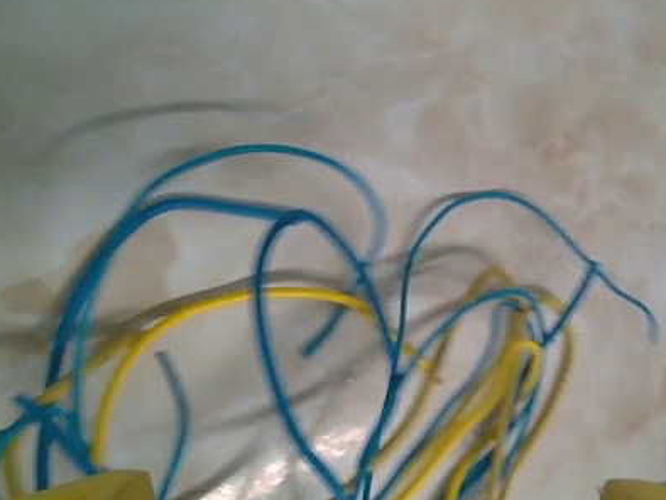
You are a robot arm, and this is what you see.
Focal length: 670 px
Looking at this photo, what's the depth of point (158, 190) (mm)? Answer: 161 mm
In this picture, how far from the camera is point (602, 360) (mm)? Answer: 252 mm
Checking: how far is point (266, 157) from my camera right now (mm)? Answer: 175 mm
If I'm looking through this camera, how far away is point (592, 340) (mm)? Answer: 248 mm
